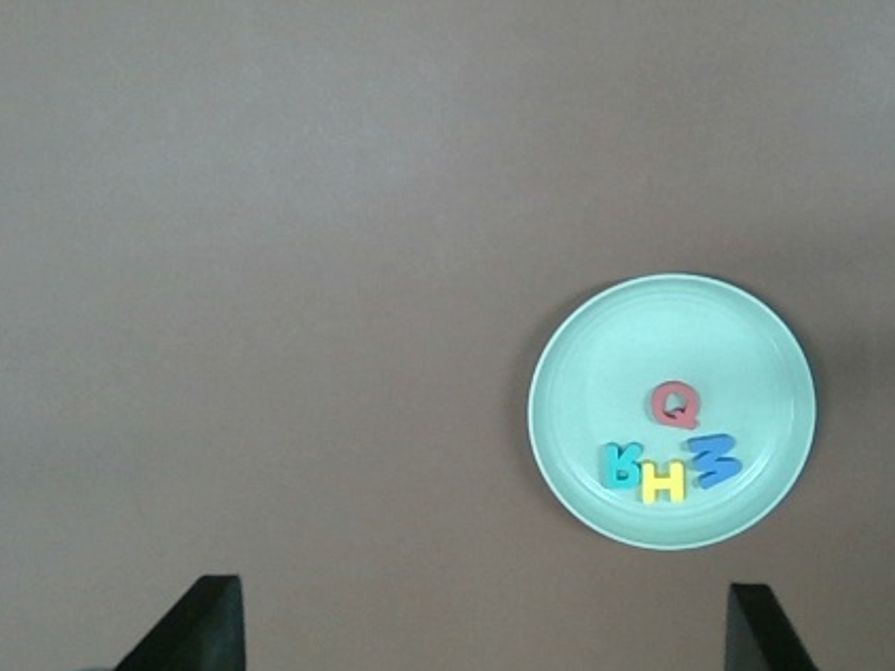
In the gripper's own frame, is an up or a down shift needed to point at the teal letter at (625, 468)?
Down.

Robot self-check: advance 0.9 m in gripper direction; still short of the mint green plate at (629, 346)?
No.

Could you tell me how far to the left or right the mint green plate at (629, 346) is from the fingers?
Right 0.074 m.

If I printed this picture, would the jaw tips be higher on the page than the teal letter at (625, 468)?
No.

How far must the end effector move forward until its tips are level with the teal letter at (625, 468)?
0.428 m.

